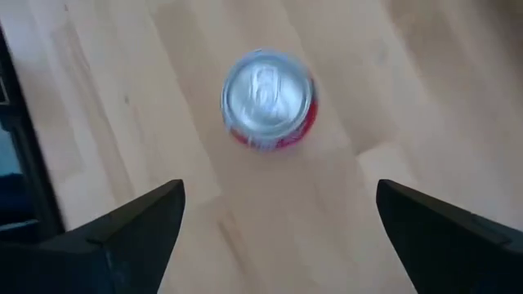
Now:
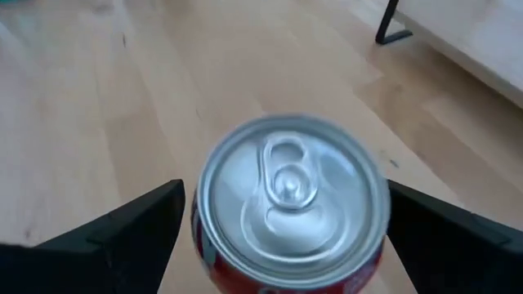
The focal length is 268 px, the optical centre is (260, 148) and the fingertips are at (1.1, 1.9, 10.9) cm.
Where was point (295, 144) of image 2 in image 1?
[271, 69]
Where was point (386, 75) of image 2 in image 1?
out of view
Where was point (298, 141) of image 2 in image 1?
[272, 68]
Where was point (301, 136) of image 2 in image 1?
[274, 65]
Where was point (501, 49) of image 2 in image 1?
out of view
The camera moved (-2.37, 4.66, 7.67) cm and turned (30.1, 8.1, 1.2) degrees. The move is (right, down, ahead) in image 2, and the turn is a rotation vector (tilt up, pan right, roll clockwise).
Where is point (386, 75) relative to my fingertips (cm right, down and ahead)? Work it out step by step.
Same point in image 1: out of view, so can't triangulate
Depth: about 28.8 cm
Right of the camera: about 13.7 cm
Down from the camera: about -8.0 cm
Offset = (right, down, depth) - fingertips = (13.7, -8.0, 28.8) - (1.1, 1.9, 10.9) = (12.6, -9.9, 17.9) cm
Between the fingers? no
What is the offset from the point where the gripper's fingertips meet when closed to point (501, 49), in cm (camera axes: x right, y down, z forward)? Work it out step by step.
Same point in image 1: out of view, so can't triangulate
Depth: about 23.9 cm
Right of the camera: about 21.7 cm
Down from the camera: about -9.0 cm
Offset = (right, down, depth) - fingertips = (21.7, -9.0, 23.9) - (1.1, 1.9, 10.9) = (20.6, -10.9, 13.0) cm
Between the fingers? no
